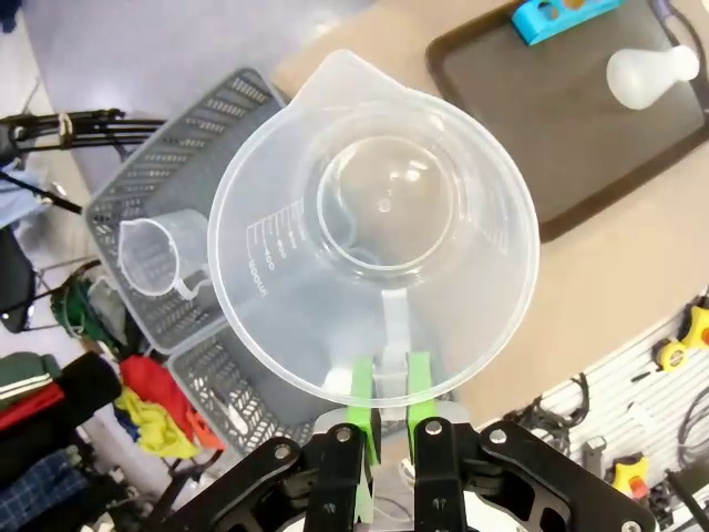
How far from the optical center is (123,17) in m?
1.307

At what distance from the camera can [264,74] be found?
0.366 meters

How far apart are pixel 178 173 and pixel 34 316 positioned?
70.53 inches

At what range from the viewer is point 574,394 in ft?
2.257

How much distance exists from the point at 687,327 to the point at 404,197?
0.777 meters

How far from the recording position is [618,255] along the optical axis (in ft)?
1.591

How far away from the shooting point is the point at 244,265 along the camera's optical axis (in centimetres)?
12.6

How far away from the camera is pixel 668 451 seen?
0.696m

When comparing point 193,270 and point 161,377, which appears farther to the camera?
point 161,377

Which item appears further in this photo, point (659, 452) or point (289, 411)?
point (659, 452)

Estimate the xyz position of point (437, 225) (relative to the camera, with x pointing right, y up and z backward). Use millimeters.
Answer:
(36, 21, -181)

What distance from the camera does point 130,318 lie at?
1.503 meters

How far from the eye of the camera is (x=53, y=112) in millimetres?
1456

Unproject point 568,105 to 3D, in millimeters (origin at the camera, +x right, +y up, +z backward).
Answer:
(274, 216, -441)

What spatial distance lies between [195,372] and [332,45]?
0.469m

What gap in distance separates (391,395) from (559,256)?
464mm

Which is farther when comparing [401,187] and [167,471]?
[167,471]
